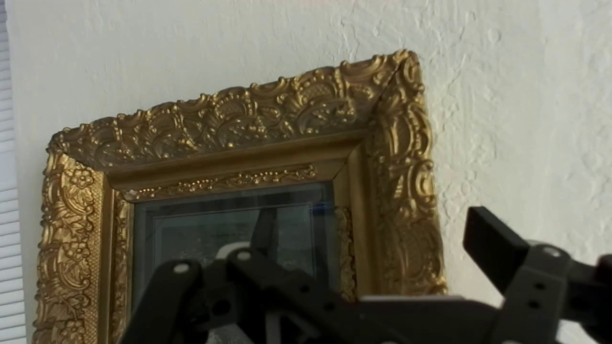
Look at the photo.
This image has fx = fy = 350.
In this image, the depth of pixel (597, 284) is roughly 4.3 inches.
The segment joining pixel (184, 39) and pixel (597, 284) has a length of 12.5 inches.
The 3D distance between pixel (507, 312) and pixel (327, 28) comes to 8.9 inches.
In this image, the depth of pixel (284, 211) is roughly 9.5 inches.
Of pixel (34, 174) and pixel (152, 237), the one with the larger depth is pixel (34, 174).
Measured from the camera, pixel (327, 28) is 10.1 inches away.
